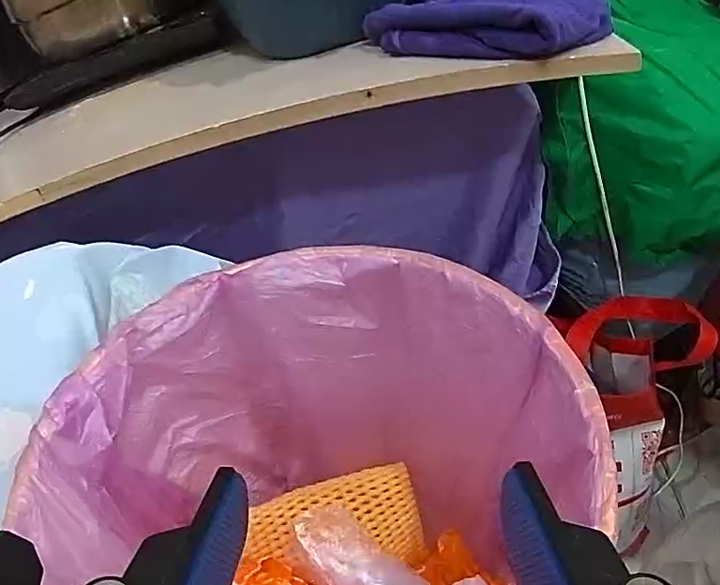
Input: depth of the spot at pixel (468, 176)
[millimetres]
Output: 570
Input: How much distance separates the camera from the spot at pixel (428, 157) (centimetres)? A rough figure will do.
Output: 55
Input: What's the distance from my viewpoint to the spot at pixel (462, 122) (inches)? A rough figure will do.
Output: 21
